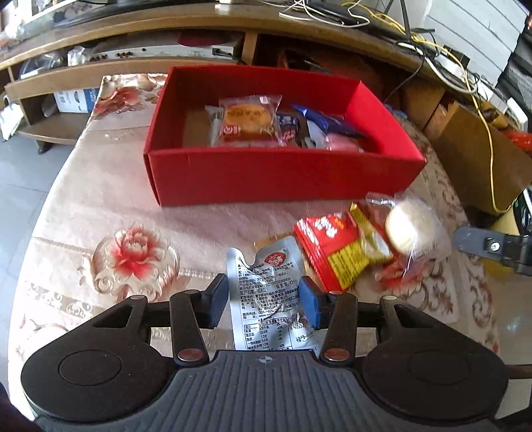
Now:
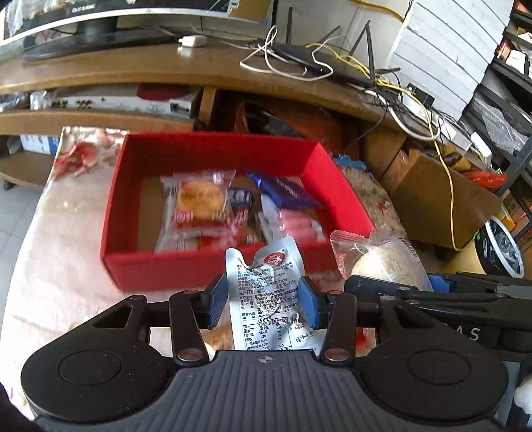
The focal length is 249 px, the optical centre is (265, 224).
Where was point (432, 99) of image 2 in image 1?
[468, 59]
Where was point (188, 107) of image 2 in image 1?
[230, 51]
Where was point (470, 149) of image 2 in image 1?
[507, 112]
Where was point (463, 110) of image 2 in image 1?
[498, 77]
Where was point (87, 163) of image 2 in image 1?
[129, 103]
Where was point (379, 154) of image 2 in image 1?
[420, 110]
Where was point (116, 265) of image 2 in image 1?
[159, 160]
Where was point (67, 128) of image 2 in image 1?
[107, 76]
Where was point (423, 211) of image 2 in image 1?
[464, 166]
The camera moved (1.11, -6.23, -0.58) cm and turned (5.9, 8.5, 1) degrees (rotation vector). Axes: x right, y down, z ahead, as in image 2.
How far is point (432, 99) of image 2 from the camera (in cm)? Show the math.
In image 1: (468, 59)
Lens distortion: too large to triangulate
Depth by eye ~ 50.1 cm
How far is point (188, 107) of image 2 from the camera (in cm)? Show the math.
In image 1: (230, 51)
Lens distortion: too large to triangulate
Depth by eye ~ 37.4 cm
